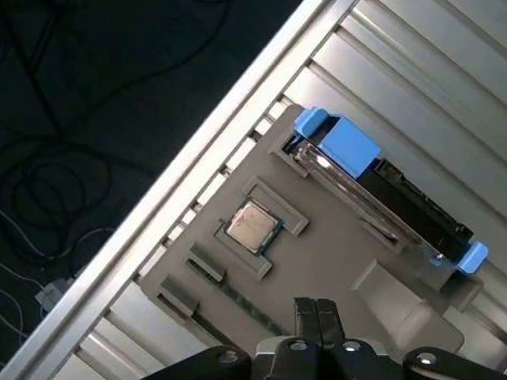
The processor chip measures 4 centimeters across.
